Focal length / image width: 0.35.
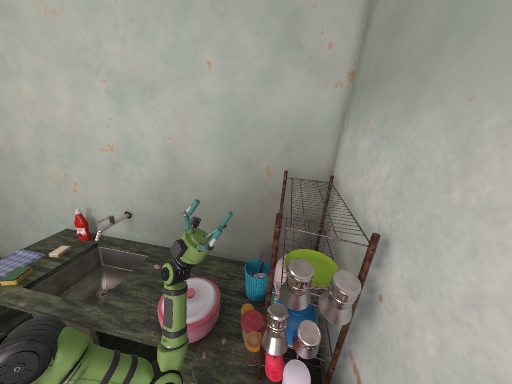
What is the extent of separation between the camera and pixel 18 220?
147.2 centimetres

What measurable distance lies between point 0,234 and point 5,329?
883mm

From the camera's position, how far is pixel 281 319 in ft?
1.615

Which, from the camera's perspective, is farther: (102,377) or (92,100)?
(92,100)

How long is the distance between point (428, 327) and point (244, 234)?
936mm

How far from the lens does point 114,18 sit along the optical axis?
0.896 metres

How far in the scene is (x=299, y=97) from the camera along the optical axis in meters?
0.866

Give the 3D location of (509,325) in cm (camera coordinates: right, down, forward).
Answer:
(23.6, 12.4, 18.1)

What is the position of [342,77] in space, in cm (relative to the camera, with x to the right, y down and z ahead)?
(36.1, -47.8, 81.3)

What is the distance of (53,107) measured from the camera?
3.619 feet

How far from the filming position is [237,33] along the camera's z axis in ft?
2.720

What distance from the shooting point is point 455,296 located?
9.37 inches

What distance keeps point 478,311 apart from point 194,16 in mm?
1194

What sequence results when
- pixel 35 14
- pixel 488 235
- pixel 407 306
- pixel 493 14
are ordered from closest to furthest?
pixel 488 235, pixel 493 14, pixel 407 306, pixel 35 14

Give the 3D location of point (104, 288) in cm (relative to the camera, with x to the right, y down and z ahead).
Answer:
(-90.8, 57.8, 116.7)

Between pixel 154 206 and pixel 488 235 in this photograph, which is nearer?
pixel 488 235

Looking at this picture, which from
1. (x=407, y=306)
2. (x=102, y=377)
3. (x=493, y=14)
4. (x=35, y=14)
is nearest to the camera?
(x=493, y=14)

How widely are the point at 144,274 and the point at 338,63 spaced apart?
1387mm

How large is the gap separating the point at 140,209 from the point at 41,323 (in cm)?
89.0

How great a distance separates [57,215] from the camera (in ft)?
4.527

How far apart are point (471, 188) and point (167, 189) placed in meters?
1.200

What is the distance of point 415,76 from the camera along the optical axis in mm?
381

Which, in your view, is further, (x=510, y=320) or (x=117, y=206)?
(x=117, y=206)
